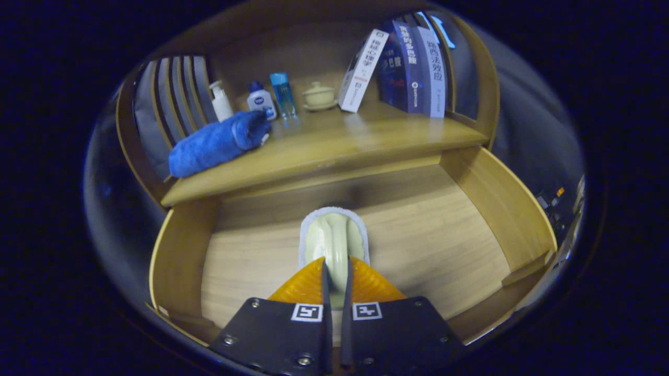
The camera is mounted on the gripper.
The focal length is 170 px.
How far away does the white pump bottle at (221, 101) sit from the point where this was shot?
27 cm
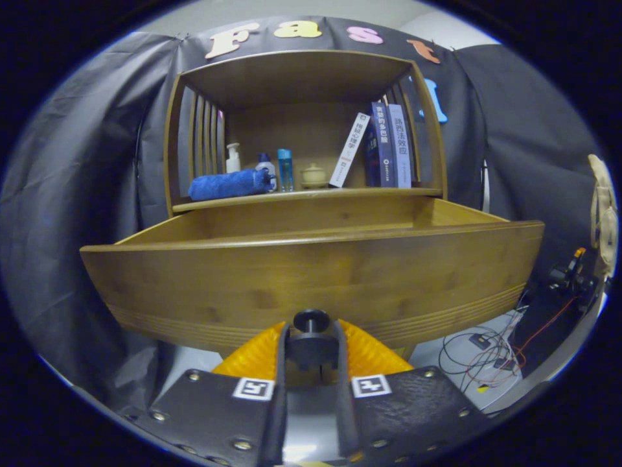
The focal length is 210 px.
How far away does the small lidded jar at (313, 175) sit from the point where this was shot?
57 cm
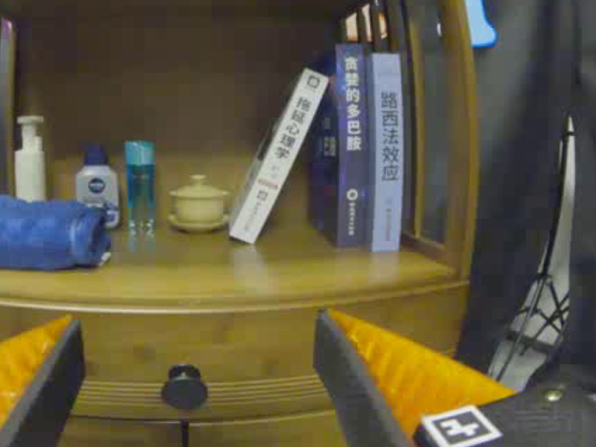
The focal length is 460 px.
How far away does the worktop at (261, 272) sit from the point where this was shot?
45 cm
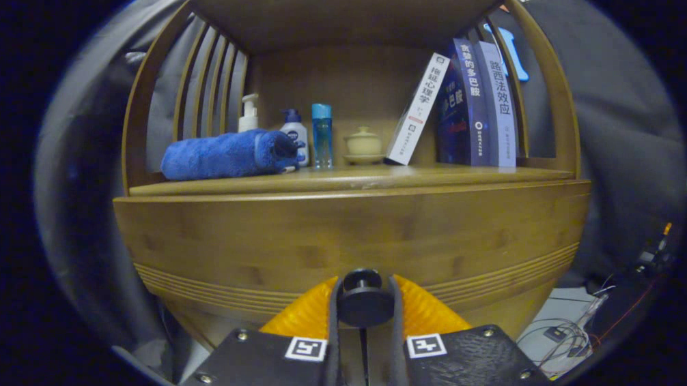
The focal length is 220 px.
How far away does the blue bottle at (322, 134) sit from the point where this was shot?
41 cm
